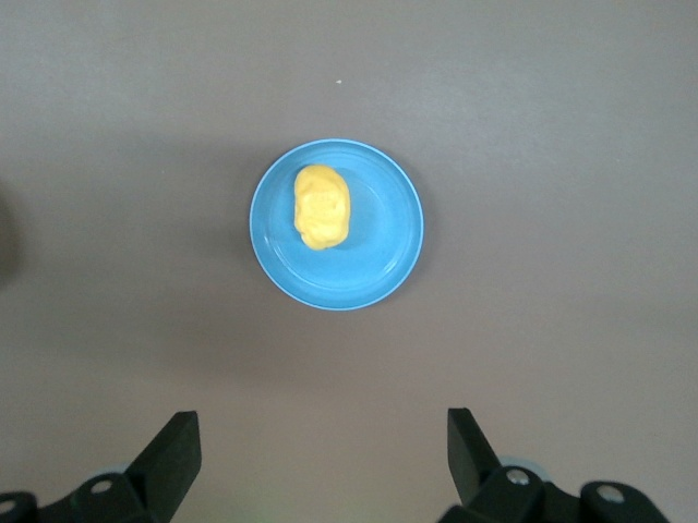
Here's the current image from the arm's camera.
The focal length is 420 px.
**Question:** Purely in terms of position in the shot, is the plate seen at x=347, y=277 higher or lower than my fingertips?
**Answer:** higher

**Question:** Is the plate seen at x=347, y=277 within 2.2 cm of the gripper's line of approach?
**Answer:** yes

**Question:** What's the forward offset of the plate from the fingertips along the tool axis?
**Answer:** 34.4 cm

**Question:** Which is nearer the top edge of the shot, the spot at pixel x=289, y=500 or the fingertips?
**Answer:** the fingertips

